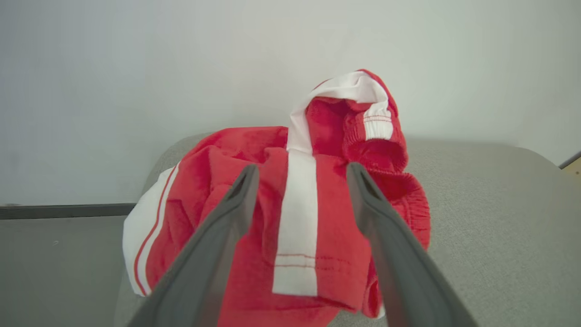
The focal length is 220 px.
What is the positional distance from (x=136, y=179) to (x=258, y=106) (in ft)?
1.125

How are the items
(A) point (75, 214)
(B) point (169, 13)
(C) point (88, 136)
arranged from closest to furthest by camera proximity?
(B) point (169, 13) → (C) point (88, 136) → (A) point (75, 214)

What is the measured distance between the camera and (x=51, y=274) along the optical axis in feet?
1.265

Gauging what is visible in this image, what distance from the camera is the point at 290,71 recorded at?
0.340 metres

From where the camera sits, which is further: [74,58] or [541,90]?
[541,90]

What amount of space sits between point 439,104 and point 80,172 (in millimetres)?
744

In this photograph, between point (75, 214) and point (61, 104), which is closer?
point (61, 104)

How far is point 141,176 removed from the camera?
1.638 ft

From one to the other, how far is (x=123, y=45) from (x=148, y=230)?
0.262 metres

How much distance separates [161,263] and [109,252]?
42.6cm

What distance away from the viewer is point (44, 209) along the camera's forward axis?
1.461ft

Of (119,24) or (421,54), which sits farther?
(421,54)

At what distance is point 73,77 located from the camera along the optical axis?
0.999 ft

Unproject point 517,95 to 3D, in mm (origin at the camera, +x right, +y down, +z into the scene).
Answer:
(461, -134, 436)

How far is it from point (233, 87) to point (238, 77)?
0.066 ft

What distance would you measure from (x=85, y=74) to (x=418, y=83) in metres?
0.512

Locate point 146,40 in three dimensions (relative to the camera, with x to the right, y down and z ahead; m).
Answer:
(-0.182, -0.155, 0.279)

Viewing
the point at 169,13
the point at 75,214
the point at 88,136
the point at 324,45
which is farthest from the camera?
the point at 75,214

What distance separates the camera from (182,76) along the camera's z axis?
0.326 m

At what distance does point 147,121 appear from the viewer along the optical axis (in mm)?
383

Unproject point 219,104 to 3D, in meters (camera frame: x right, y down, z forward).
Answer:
(-0.116, -0.095, 0.373)

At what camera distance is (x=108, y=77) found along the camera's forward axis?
0.312 metres

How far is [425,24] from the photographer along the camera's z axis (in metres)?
0.301
